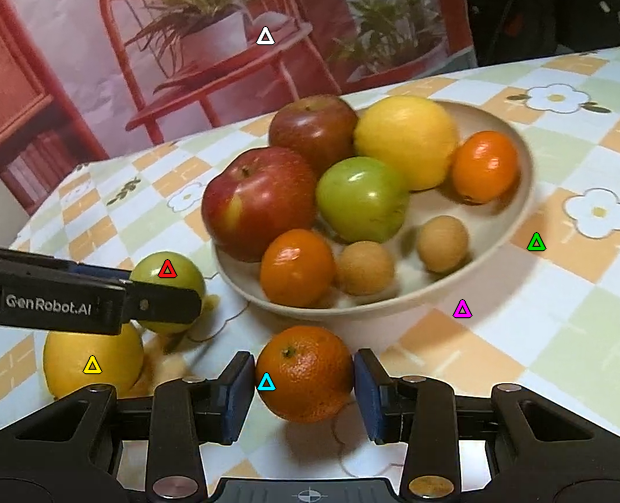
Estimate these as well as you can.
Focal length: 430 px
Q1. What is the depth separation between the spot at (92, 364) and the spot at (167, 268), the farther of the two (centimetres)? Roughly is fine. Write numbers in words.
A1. Three centimetres.

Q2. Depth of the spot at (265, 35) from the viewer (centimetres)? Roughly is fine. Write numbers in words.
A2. Eighty-four centimetres.

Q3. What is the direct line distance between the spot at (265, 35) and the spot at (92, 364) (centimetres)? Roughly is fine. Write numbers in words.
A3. Eighty-three centimetres.

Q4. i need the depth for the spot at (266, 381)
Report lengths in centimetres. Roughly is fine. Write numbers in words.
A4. Thirteen centimetres.

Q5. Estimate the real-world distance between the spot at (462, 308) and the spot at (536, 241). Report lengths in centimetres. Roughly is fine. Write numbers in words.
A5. Six centimetres.

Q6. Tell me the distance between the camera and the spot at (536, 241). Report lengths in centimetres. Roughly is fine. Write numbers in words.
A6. Twenty centimetres.

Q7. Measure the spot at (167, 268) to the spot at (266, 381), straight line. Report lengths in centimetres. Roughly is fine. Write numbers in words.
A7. Twelve centimetres.

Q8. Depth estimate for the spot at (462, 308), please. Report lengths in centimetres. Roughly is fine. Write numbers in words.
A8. Nineteen centimetres.

